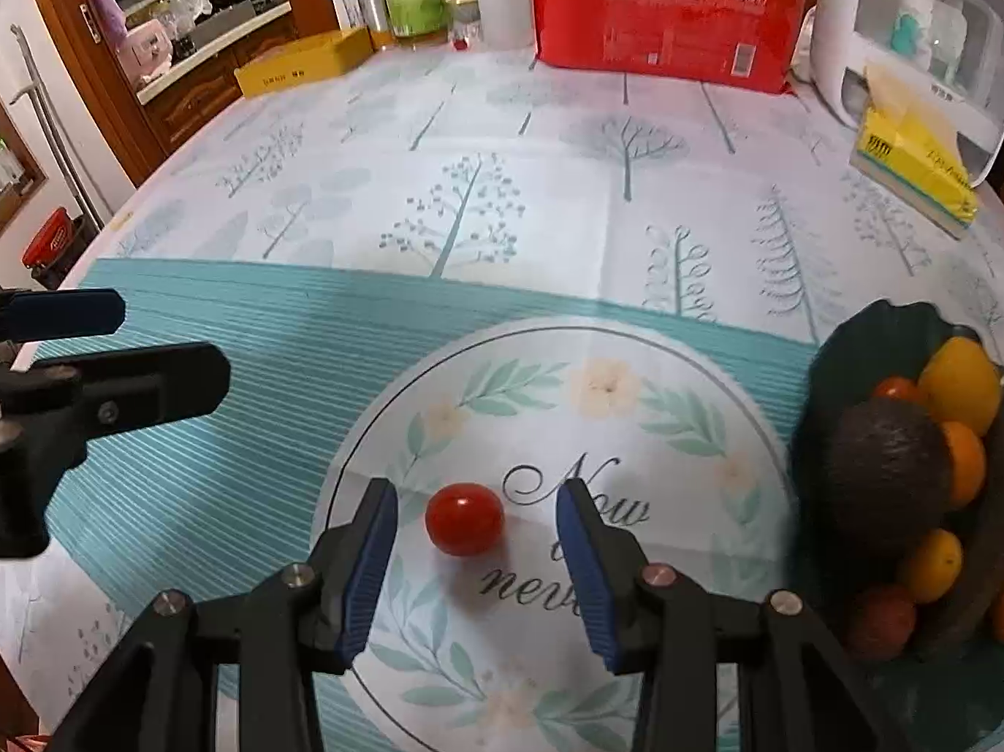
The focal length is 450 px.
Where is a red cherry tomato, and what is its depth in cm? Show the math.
Pixel: (464, 518)
Edge pixels: (424, 520), (504, 520)
Size in the image = 504 − 424 = 80 px
Physical size ≈ 2.7 cm
Distance from the camera = focal length × physical size / size in the image = 450 × 2.7 / 80 = 15.2 cm
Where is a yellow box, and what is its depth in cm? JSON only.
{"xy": [305, 60], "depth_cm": 44.2}
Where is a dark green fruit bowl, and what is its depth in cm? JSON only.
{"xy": [821, 368], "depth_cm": 14.9}
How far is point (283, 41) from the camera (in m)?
1.286
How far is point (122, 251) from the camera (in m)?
0.326
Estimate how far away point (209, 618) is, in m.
0.067
